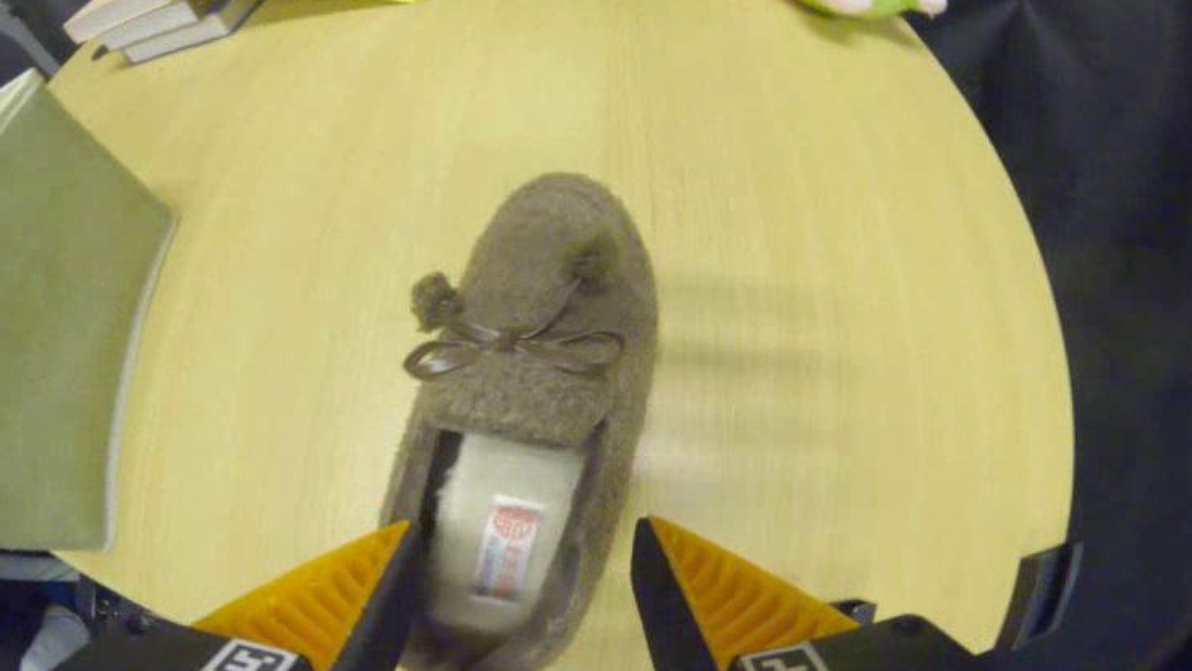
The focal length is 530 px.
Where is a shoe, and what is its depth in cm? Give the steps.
Pixel: (532, 367)
Edge pixels: (409, 420), (633, 451)
Size in pixels = sqrt((633 - 409)**2 + (451 - 420)**2) = 226 px
Physical size ~ 7.3 cm
Depth = focal length * physical size / size in pixels = 530 * 7.3 / 226 = 17.1 cm
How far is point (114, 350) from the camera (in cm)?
25.8
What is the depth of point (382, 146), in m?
0.318
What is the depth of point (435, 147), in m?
0.312
